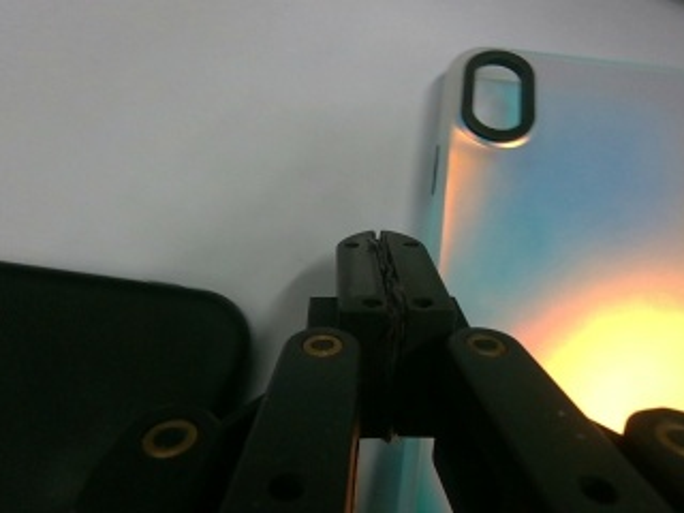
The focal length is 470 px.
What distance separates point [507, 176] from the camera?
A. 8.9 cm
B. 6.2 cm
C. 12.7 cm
C. 12.7 cm
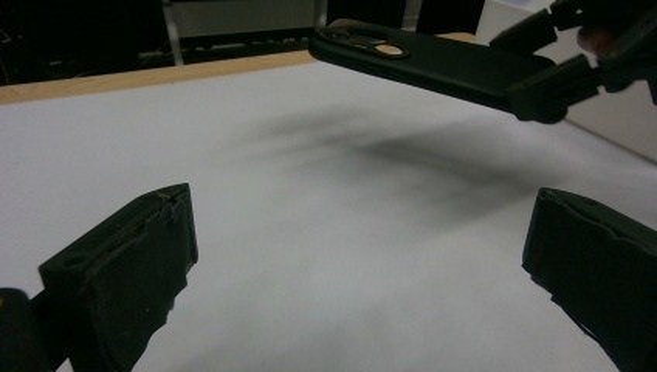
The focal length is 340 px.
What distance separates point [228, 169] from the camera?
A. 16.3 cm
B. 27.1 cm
B. 27.1 cm
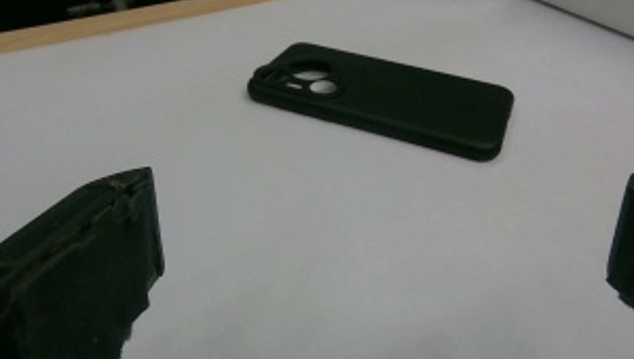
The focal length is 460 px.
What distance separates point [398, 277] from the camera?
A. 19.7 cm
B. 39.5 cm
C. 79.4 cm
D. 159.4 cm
A. 19.7 cm
